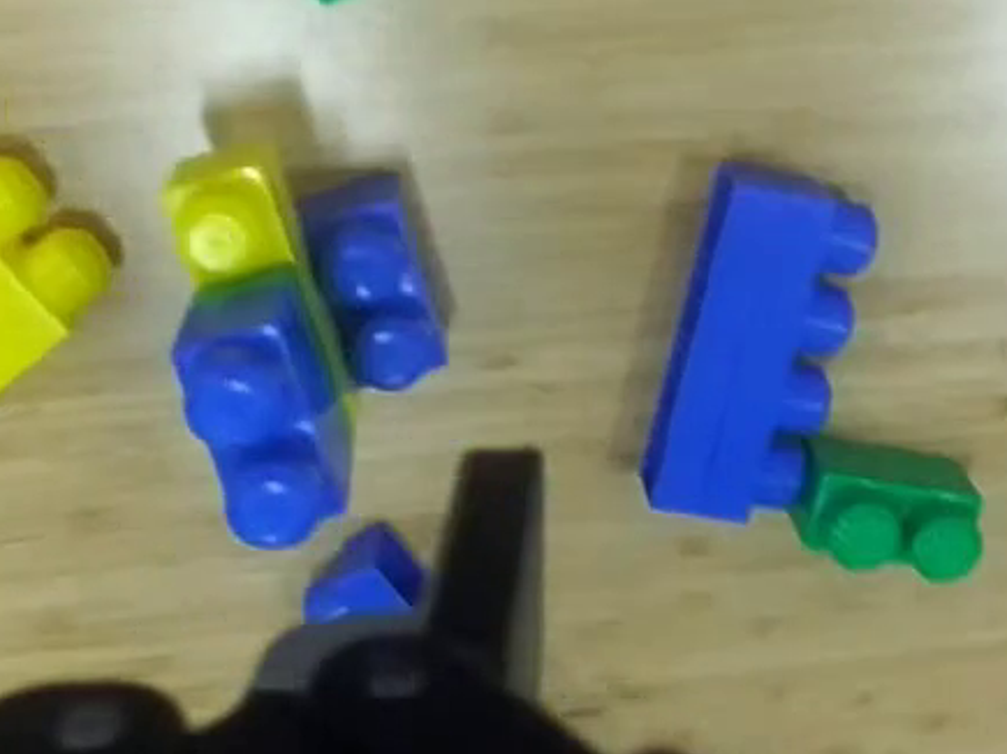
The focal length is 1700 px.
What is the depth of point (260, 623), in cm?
64.7
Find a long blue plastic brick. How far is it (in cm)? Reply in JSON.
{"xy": [728, 343], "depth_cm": 60.0}
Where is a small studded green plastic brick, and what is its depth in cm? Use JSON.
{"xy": [890, 512], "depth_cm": 61.3}
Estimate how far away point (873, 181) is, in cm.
62.2
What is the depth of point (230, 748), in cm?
11.4
